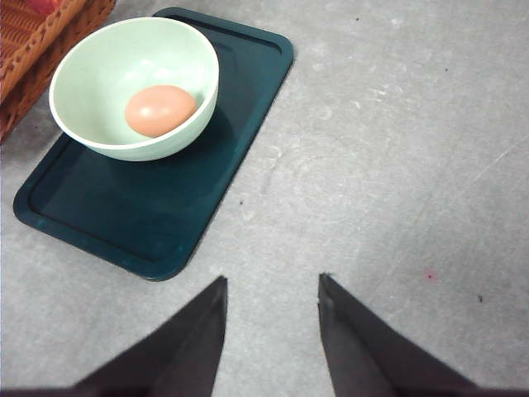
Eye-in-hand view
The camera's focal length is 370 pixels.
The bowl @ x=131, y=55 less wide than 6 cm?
no
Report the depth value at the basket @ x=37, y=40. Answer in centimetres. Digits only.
30.9
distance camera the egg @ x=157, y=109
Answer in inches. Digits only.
12.2
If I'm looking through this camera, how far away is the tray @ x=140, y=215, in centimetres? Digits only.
31.2
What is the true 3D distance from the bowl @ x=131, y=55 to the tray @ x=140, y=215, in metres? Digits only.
0.144
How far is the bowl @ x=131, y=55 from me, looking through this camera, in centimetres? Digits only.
33.5
